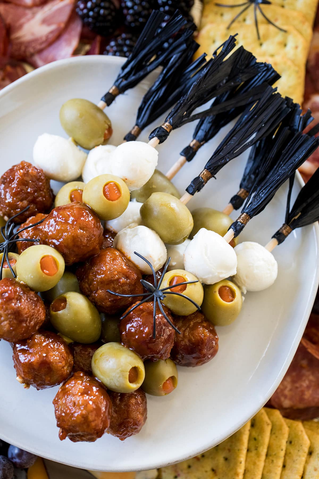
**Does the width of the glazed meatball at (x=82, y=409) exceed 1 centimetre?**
yes

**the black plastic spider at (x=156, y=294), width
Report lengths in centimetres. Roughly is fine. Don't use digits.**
four centimetres

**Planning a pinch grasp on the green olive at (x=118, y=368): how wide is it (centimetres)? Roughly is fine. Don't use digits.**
two centimetres

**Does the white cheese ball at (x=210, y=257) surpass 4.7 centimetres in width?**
no

